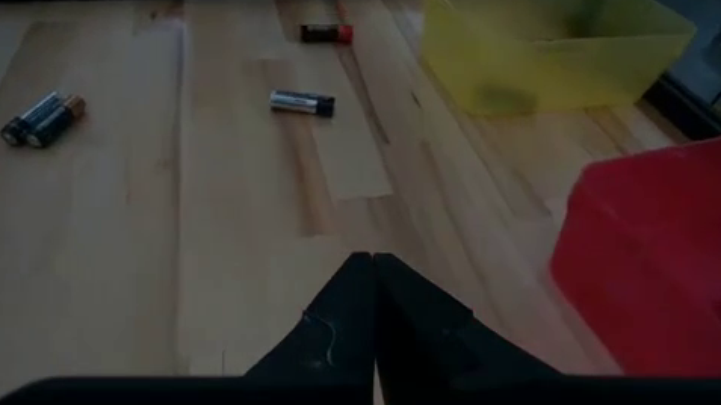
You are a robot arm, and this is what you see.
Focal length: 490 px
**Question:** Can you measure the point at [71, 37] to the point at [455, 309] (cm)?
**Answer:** roughly 45.4 centimeters

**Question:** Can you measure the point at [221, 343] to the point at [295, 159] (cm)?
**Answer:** roughly 14.0 centimeters

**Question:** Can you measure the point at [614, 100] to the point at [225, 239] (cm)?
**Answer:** roughly 33.2 centimeters

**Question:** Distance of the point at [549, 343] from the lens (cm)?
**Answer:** roughly 25.5 centimeters

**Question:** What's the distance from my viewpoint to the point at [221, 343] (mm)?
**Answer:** roughly 232 millimeters

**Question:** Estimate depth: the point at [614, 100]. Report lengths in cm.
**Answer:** roughly 41.4 centimeters

